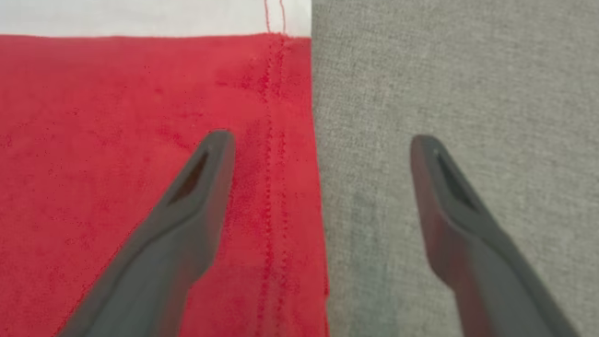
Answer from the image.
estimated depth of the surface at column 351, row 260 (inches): 6
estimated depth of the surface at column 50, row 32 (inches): 6
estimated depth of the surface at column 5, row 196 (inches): 5
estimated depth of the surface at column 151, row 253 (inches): 3
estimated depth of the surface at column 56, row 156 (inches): 6
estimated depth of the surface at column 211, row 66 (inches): 6
